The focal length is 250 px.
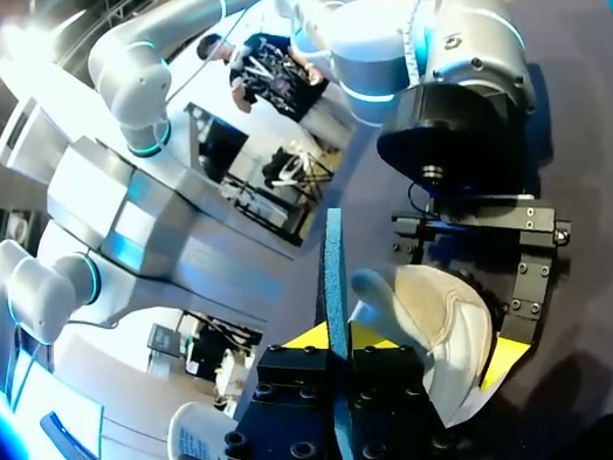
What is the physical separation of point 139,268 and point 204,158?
217.4 cm

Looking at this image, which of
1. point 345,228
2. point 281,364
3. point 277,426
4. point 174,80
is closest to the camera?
point 277,426

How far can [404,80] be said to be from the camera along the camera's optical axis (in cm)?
21.7

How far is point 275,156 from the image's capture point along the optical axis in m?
2.432

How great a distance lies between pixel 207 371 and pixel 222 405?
1.369ft

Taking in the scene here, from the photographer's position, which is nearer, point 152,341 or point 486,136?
point 486,136

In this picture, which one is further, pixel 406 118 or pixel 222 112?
pixel 222 112

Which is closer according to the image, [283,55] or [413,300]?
[413,300]

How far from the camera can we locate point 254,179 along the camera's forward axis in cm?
285.8

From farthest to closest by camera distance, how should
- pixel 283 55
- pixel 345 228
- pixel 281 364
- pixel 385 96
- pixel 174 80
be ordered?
pixel 174 80
pixel 283 55
pixel 345 228
pixel 385 96
pixel 281 364

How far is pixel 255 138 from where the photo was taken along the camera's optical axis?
105.78 inches

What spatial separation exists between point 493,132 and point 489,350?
0.371 feet

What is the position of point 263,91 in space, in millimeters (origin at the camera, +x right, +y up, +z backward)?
(-310, 905, -1435)

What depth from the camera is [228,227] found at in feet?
2.398

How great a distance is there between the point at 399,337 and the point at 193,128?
0.676 metres

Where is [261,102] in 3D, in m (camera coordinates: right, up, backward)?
(-0.559, 1.454, -2.541)

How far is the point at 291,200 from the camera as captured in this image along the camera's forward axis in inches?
113.12

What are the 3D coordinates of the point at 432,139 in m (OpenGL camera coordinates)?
(0.054, 0.040, -0.092)

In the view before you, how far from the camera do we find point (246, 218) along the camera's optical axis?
2.609 ft

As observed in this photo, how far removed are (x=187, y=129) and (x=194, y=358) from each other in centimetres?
225.5

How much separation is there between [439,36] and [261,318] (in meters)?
0.831

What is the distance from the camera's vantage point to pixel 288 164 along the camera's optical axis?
2.322 m

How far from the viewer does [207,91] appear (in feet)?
7.505
